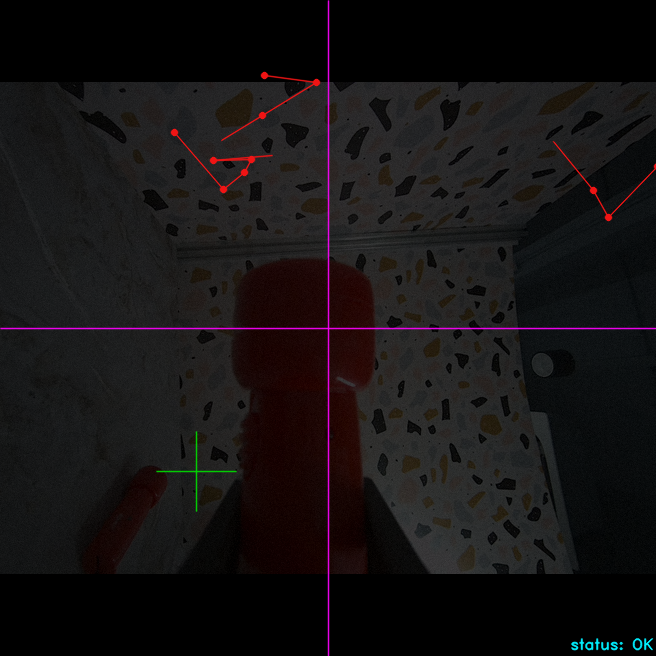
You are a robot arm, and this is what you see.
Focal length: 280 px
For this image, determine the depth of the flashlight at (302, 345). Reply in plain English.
Around 7.4 centimeters.
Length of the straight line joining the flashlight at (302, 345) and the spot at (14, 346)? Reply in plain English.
They're about 27.7 centimeters apart.
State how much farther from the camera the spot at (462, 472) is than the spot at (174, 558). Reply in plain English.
Something like 29.6 centimeters.
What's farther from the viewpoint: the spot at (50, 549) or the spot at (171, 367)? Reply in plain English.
The spot at (171, 367) is further away.
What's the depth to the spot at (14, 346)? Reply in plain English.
The spot at (14, 346) sits about 19.6 centimeters away.
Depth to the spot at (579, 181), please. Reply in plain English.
Approximately 73.0 centimeters.
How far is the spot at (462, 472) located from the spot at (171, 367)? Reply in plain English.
Roughly 76.2 centimeters in a straight line.
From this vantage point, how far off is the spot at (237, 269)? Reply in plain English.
I'd estimate 70.2 centimeters.
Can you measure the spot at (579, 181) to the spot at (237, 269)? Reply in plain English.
They're about 84.5 centimeters apart.
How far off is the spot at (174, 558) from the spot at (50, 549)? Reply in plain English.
Roughly 33.2 centimeters.
